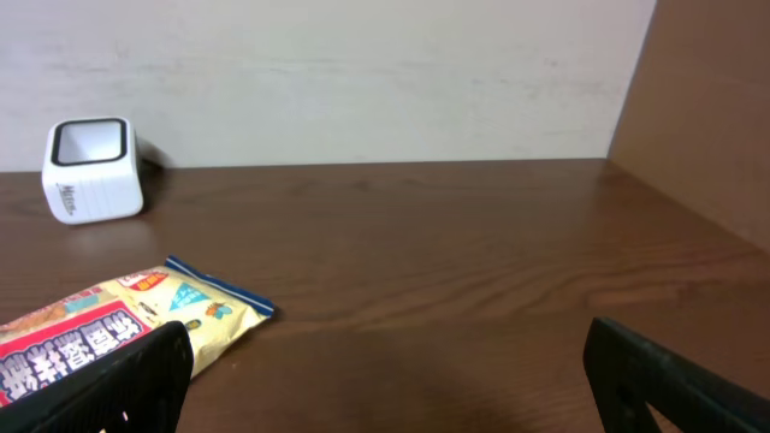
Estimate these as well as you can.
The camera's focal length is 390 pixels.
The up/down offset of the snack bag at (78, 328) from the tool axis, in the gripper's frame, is 0.101m down.
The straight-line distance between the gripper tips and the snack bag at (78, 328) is 0.255m.
